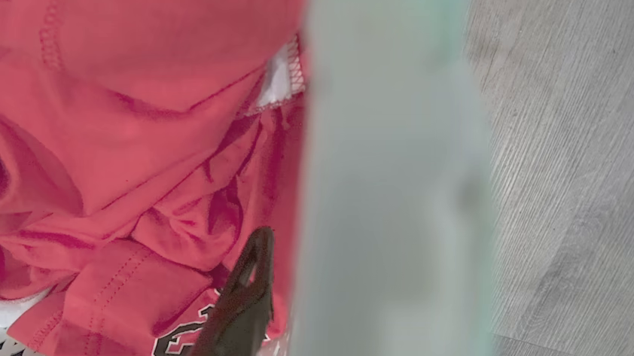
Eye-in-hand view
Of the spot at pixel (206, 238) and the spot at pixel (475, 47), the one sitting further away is the spot at pixel (475, 47).
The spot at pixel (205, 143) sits 5 inches from the camera.
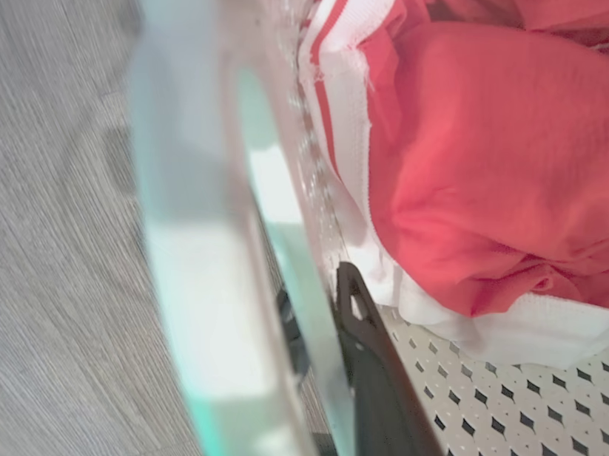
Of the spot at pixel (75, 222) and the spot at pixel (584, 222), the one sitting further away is the spot at pixel (75, 222).
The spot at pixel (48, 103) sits 10 inches from the camera.
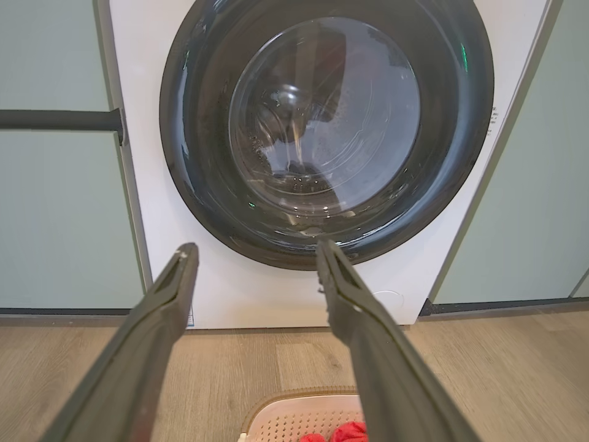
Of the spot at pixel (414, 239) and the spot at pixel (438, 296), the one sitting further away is the spot at pixel (438, 296).
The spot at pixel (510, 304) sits 33 inches from the camera.
